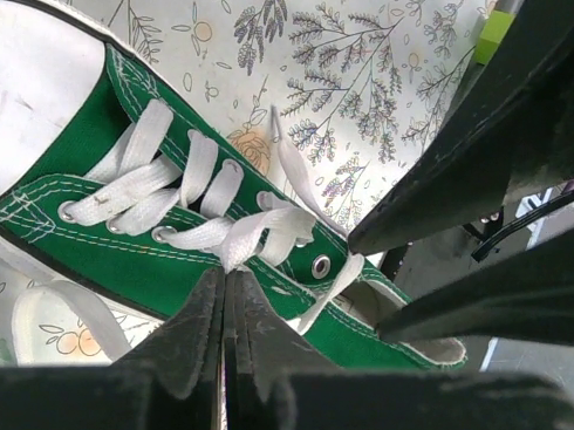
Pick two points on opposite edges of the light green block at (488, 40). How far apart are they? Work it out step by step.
Physical size ≈ 3.6 cm
Edge pixels: (477, 61), (504, 12)
Apparent size = √((504 - 477)² + (61 - 12)²) = 56 px
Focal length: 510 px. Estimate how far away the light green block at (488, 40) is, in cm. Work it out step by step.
Depth = focal length · physical size / apparent size = 510 · 3.6 / 56 = 32.8 cm
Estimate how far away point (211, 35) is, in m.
0.24
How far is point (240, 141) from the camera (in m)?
0.25
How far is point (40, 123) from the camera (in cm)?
16.3
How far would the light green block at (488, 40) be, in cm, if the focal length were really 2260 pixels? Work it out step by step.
Depth = focal length · physical size / apparent size = 2260 · 3.6 / 56 = 145.3 cm
